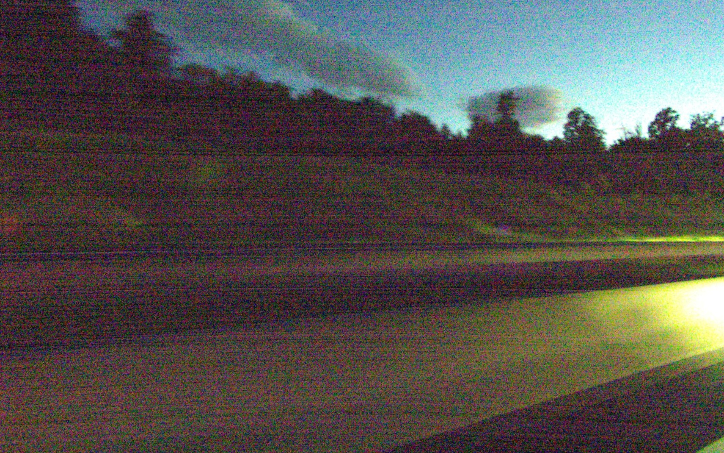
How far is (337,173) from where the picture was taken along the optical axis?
1360 inches

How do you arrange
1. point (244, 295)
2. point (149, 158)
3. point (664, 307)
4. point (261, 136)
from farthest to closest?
1. point (261, 136)
2. point (149, 158)
3. point (664, 307)
4. point (244, 295)

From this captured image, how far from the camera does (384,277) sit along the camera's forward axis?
198 inches

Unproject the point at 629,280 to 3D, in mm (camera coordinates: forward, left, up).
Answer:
(5878, -3723, -718)

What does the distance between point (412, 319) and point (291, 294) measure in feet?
5.42

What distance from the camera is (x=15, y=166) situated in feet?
73.3

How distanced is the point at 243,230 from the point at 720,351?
71.5 feet

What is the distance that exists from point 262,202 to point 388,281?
2333 centimetres

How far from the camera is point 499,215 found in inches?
1517

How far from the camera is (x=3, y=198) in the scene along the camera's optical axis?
1997 centimetres

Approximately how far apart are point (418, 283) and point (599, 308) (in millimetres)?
1935

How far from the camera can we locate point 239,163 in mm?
30663

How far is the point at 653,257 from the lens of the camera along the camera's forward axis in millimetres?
8472

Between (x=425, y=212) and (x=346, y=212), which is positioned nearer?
(x=346, y=212)

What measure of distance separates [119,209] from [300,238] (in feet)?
32.4

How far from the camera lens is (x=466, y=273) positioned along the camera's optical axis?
5756 millimetres

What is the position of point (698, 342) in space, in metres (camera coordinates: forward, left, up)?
(5.30, -4.20, -1.39)

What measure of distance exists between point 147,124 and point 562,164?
2720 inches

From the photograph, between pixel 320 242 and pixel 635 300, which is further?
pixel 320 242

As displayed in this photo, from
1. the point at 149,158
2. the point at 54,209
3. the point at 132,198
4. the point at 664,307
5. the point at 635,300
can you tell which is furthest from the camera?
the point at 149,158

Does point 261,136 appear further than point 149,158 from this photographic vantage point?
Yes

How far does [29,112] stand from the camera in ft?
137

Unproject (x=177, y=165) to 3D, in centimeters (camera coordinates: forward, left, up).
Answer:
(2788, 1247, 396)
